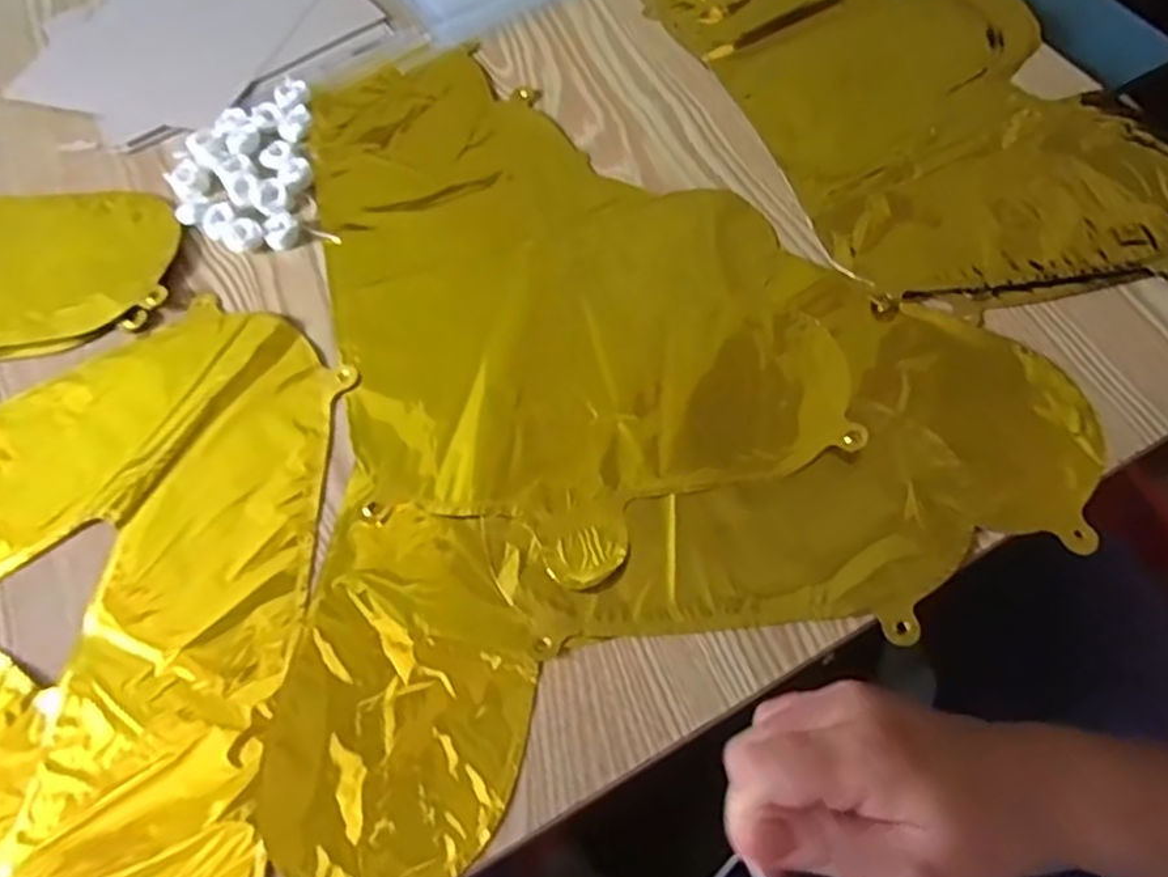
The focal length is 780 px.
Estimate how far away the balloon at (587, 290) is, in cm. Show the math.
Endpoints: (334, 325), (836, 325)
Actual size ≈ 29.1 cm
Size in pixels = 836 − 334 = 502 px
Distance from the camera = focal length × actual size ÷ size in pixels = 780 × 29.1 ÷ 502 = 45.2 cm
